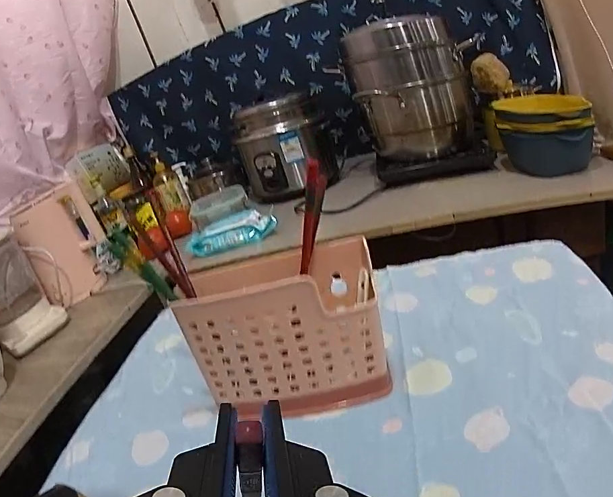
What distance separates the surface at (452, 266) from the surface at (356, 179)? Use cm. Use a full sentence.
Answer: As the crow flies, the surface at (452, 266) to the surface at (356, 179) is 54.7 cm.
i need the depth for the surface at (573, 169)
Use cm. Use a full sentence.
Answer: The camera sees the surface at (573, 169) at a depth of 72.6 cm.
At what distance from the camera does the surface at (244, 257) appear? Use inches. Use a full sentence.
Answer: In this image, the depth of the surface at (244, 257) is roughly 31.7 in.
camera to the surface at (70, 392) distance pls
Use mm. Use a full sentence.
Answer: Along the camera's viewing axis, the surface at (70, 392) is 518 mm out.
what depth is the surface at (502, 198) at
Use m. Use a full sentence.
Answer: The camera is separated from the surface at (502, 198) by 0.710 m.
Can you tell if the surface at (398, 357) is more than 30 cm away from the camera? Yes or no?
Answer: yes
